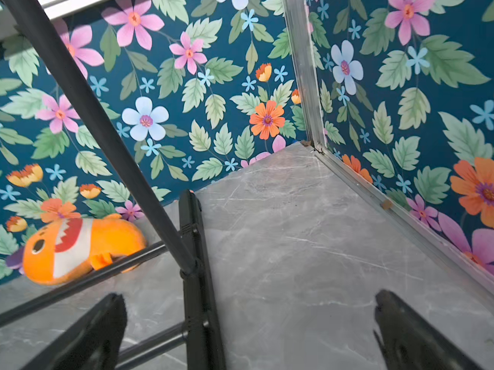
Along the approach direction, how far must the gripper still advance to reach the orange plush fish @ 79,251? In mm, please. 257 millimetres
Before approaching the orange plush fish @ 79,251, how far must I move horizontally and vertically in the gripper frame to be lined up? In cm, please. left 27.9 centimetres; down 23.1 centimetres
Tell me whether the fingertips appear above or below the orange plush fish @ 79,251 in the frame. below
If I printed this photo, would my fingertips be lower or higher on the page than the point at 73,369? higher
